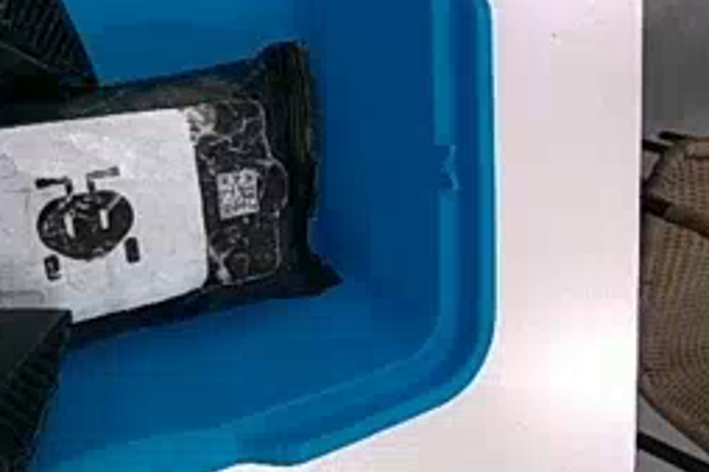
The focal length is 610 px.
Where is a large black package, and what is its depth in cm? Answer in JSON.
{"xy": [110, 205], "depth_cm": 16.9}
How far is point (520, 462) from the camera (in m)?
0.32
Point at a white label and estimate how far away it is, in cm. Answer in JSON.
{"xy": [73, 191], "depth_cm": 16.3}
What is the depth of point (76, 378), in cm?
17.4
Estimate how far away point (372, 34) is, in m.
0.19
